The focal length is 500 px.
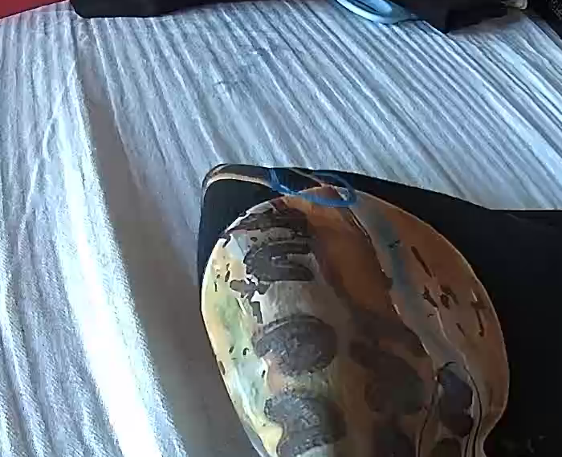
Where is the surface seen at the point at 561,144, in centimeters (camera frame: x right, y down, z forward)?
(15.1, -5.5, 24.0)

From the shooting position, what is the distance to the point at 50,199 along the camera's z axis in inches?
7.05

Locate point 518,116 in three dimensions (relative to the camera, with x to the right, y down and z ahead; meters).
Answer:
(0.127, -0.069, 0.248)

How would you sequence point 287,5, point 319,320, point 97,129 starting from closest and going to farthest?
point 319,320 → point 97,129 → point 287,5

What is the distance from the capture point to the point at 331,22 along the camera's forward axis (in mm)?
278

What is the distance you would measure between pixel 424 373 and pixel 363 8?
0.249 metres

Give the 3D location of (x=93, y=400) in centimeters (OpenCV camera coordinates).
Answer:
(-6.0, 4.9, 13.8)

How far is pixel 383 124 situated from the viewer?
21.8 centimetres

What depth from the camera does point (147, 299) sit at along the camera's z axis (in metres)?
0.157

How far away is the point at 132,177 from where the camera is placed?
0.611 ft

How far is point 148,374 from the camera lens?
142 mm

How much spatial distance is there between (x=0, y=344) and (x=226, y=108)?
0.432ft

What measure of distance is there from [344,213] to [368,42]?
18.0cm

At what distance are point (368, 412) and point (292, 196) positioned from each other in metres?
0.060

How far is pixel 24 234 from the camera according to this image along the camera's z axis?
17.2cm

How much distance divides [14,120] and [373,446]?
0.676 ft

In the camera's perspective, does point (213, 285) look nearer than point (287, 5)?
Yes

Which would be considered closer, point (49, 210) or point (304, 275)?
point (304, 275)

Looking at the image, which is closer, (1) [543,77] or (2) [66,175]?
(2) [66,175]

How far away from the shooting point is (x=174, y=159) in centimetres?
19.3

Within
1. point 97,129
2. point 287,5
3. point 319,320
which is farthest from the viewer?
point 287,5

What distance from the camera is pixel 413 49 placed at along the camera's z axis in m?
0.271

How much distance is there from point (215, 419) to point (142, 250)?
64mm
